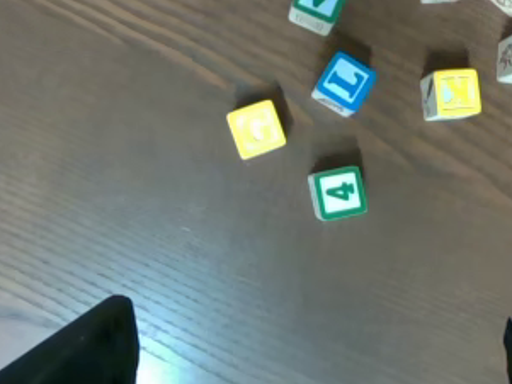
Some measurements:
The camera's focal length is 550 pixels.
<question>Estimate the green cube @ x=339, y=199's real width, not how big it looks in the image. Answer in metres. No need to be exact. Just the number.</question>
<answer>0.03</answer>
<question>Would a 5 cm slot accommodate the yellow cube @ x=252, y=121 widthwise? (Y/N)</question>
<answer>Y.</answer>
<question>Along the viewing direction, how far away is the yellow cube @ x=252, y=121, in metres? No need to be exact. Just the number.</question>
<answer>0.35</answer>
